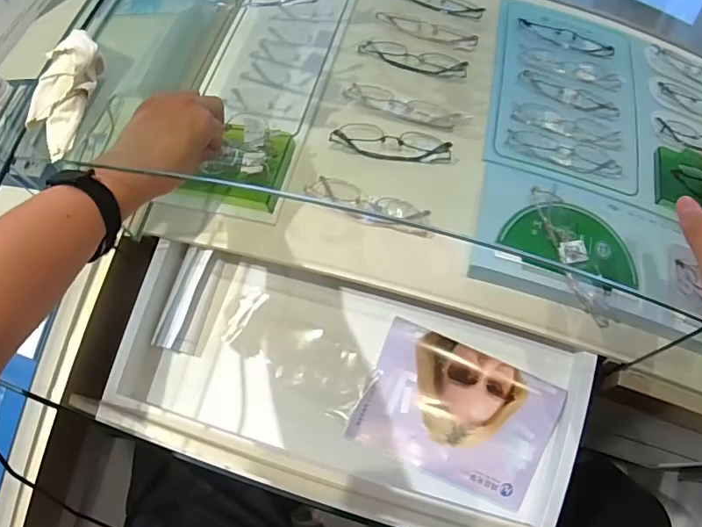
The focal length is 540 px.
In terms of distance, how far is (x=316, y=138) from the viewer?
2.052 feet

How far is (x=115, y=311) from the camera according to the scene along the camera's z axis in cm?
57.9

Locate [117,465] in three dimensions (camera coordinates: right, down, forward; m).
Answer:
(-0.335, 0.287, 0.685)

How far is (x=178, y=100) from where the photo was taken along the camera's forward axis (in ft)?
1.598

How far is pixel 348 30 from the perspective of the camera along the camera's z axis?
68.5 centimetres

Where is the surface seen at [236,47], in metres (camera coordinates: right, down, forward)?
(-0.143, -0.300, 0.686)

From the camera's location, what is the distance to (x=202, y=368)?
1.952 ft

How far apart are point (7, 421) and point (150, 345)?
0.664 ft

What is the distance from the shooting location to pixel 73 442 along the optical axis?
1.808 feet

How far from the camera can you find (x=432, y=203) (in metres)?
0.581

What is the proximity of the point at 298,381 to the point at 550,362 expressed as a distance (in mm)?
284

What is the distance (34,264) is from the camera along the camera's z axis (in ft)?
0.995

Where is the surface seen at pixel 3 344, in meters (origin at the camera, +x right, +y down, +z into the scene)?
(-0.208, 0.042, 0.274)

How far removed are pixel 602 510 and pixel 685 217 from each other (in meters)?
0.477

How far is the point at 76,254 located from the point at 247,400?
0.958ft

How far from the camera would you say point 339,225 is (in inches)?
22.75

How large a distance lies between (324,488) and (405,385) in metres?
0.142

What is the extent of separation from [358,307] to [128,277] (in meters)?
0.270
